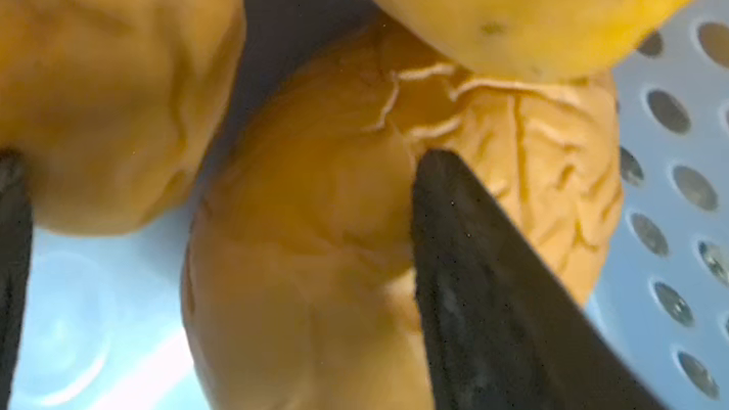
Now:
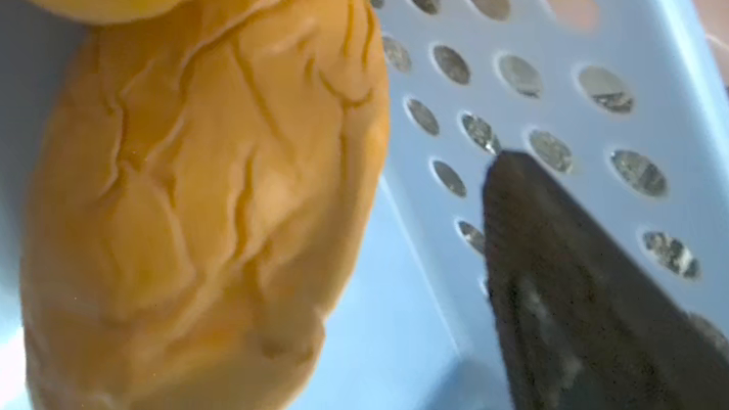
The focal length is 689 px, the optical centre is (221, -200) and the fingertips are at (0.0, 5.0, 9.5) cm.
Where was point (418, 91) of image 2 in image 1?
[670, 277]
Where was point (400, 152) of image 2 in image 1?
[627, 317]
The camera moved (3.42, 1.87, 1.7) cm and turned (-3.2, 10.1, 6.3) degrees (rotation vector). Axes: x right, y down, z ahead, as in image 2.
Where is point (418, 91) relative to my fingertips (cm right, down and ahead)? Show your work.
Same point in image 1: (670, 277)
Lens distortion: small
Without the rotation = (670, 277) rotated by (3.2, -10.1, -6.3) degrees = (542, 143)
Parallax in x = 542 − 418 = 124 px
Pixels from centre = 542 − 221 = 321 px
Depth = (focal length × move right − pixels from centre × move ahead) / parallax = (689 × 3.42 − 321 × 1.7) / 124 = (2356.38 − 545.7) / 124 = 1810.68 / 124 = 14.6 cm
Right of the camera ≈ 4.2 cm
Down from the camera ≈ 5.8 cm
Offset = (right, down, depth) − fingertips = (4.2, 5.8, 14.6) − (0.0, 5.0, 9.5) = (4.2, 0.8, 5.1) cm
Between the fingers? no
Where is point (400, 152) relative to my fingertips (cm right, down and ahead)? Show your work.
Same point in image 1: (627, 317)
Lens distortion: small
Without the rotation = (627, 317) rotated by (3.2, -10.1, -6.3) degrees = (511, 184)
Parallax in x = 511 − 400 = 111 px
Pixels from centre = 511 − 221 = 290 px
Depth = (focal length × move right − pixels from centre × move ahead) / parallax = (689 × 3.42 − 290 × 1.7) / 111 = (2356.38 − 493) / 111 = 1863.38 / 111 = 16.8 cm
Right of the camera ≈ 4.4 cm
Down from the camera ≈ 8.1 cm
Offset = (right, down, depth) − fingertips = (4.4, 8.1, 16.8) − (0.0, 5.0, 9.5) = (4.4, 3.1, 7.3) cm
Between the fingers? no
